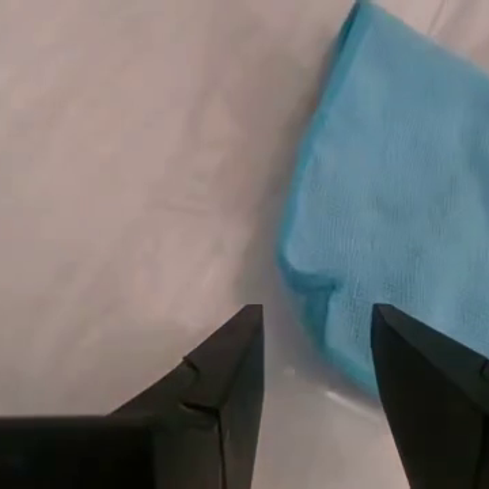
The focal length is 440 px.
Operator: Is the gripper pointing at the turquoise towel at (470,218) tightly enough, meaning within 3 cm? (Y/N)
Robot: N
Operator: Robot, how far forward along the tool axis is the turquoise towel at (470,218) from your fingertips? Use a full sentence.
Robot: In the pointing direction, the distance still to close between the jaws and the turquoise towel at (470,218) is 77 mm.
